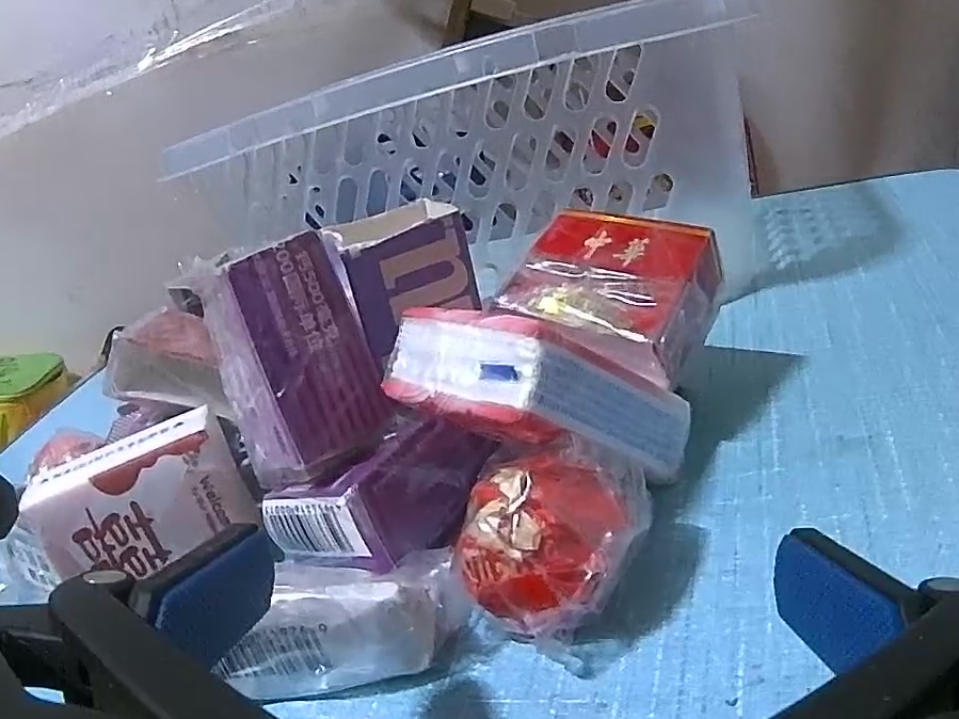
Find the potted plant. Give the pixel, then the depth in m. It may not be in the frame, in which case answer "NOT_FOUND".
NOT_FOUND
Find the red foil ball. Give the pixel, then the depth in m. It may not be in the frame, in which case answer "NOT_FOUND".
[538, 540], 0.18 m
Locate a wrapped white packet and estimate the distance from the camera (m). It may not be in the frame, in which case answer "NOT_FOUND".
[335, 635], 0.18 m
